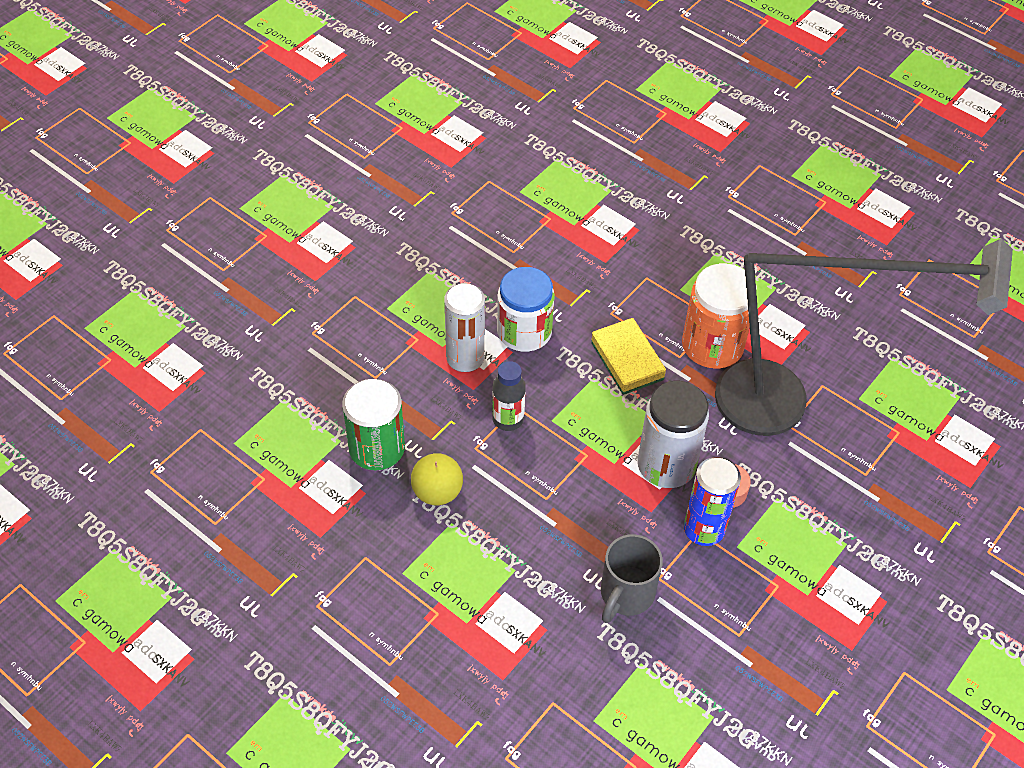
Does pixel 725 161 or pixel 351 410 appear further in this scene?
pixel 725 161

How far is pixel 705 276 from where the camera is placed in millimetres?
1803

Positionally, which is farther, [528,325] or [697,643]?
[528,325]

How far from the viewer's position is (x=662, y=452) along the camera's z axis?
1.695m

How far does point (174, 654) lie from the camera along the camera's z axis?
1615 mm

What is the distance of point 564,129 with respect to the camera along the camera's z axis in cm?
214.7

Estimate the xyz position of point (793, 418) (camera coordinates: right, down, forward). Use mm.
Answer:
(376, 46, 1810)

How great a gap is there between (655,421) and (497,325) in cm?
32.3

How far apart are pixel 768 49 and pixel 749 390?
722 mm

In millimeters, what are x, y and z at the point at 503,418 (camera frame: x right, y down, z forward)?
(-11, 46, 1788)

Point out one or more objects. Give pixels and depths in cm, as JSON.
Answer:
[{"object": "jar", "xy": [673, 434], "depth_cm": 166.1}, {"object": "sponge", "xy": [628, 356], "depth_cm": 185.6}]

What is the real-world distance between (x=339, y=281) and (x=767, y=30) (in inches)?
34.85

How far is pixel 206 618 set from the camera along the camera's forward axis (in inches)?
64.69

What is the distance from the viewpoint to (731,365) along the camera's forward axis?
1864mm

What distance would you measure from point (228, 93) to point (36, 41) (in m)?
0.352

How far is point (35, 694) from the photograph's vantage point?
62.30 inches

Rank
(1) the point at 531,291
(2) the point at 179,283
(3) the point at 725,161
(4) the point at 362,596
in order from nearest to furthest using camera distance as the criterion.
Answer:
(4) the point at 362,596
(1) the point at 531,291
(2) the point at 179,283
(3) the point at 725,161

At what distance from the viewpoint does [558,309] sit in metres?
1.934
